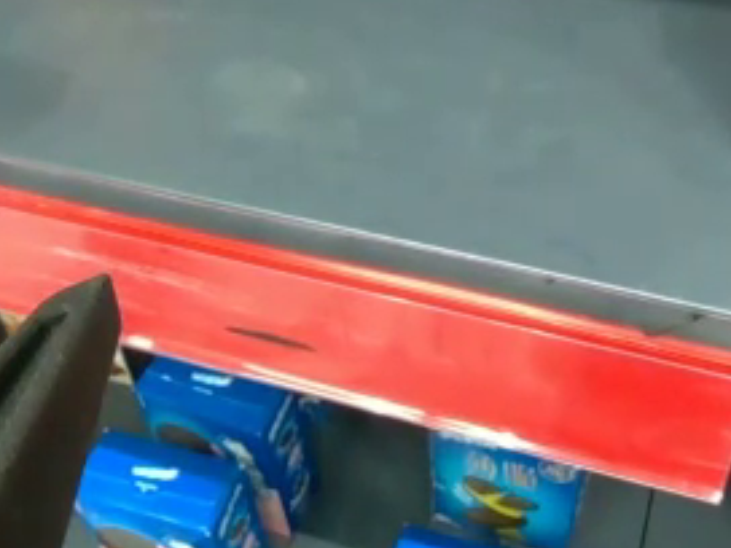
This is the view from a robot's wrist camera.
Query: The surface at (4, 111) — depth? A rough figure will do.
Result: Somewhere near 11 inches.
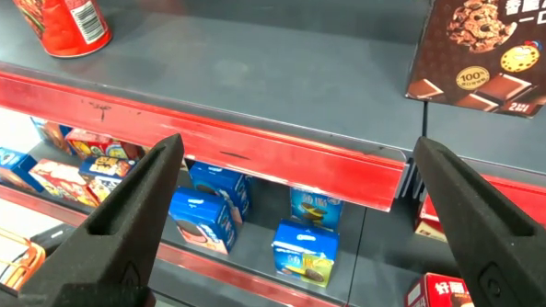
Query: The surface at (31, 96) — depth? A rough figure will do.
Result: Somewhere near 12 inches.
